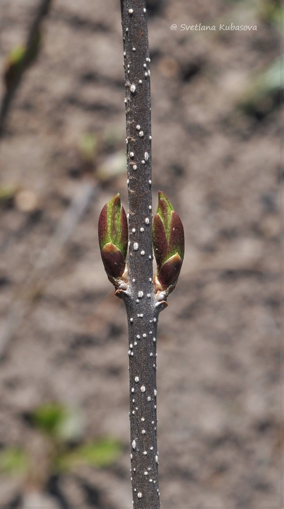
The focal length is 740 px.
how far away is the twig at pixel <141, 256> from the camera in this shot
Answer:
3.8 in
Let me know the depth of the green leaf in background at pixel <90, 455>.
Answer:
10.1 in
